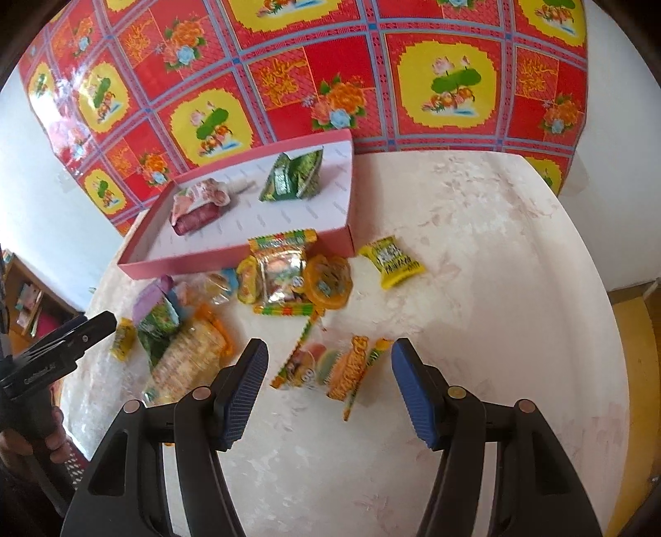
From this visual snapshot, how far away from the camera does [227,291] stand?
183mm

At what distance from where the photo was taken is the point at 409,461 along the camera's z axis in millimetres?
107

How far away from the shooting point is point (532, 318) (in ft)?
0.418

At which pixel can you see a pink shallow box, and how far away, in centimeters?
[231, 256], 19.7 centimeters

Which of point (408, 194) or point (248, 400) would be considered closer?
point (248, 400)

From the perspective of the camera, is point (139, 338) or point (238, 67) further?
point (238, 67)

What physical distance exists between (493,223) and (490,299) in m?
0.073

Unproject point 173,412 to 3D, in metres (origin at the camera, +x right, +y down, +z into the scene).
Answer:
(-0.053, 0.046, 0.065)

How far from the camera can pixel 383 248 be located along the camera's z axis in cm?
17.1

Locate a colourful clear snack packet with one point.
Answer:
(326,366)

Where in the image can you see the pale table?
[475,269]

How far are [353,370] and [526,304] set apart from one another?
12.5 cm

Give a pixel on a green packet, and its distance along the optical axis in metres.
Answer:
[293, 178], 0.235 metres

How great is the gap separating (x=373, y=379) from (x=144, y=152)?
424 millimetres

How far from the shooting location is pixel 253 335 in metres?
0.175

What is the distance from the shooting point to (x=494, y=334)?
5.21 inches

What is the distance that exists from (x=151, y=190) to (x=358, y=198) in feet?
1.191

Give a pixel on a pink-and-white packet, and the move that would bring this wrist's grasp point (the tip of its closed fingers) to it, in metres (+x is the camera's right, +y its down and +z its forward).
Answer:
(198, 203), offset (-0.147, -0.119, 0.118)

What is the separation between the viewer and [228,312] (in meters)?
0.191

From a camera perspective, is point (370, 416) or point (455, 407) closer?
point (455, 407)

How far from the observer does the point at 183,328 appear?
168mm

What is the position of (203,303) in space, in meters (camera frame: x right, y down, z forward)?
(-0.100, 0.021, 0.182)
